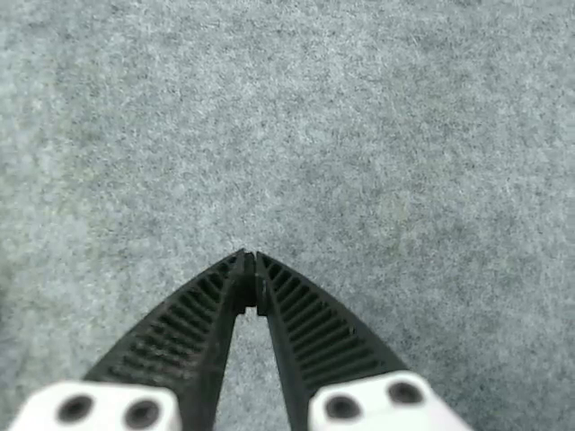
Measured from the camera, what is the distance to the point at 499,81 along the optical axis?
0.19 m

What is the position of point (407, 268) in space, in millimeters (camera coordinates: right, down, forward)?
(52, 25, 173)

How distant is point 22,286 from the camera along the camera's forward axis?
0.530 ft

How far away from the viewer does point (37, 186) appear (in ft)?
0.55

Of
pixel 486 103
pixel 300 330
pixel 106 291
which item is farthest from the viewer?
pixel 486 103

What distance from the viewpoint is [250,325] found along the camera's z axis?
0.16 metres

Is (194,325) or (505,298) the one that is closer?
(194,325)

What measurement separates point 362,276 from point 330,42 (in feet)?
0.36

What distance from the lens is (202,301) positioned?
0.11 m

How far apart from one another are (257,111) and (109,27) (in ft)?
0.25

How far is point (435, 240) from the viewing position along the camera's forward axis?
176mm

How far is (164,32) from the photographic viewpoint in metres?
0.19

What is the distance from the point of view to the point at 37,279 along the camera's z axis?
16.2cm

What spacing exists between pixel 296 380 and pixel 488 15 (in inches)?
7.86

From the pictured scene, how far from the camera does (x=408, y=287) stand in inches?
6.75

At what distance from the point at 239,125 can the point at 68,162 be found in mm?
73

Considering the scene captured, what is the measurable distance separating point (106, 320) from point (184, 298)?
0.237 ft

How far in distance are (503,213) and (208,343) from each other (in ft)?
0.48

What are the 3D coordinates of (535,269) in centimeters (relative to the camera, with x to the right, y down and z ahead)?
(10.8, 2.6, 17.6)

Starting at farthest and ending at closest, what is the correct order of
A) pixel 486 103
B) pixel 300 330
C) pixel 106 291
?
pixel 486 103 → pixel 106 291 → pixel 300 330

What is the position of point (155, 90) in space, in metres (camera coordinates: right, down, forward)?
(-0.056, -0.053, 0.181)

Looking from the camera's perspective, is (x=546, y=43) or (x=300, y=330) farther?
(x=546, y=43)

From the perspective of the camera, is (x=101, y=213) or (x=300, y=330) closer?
(x=300, y=330)
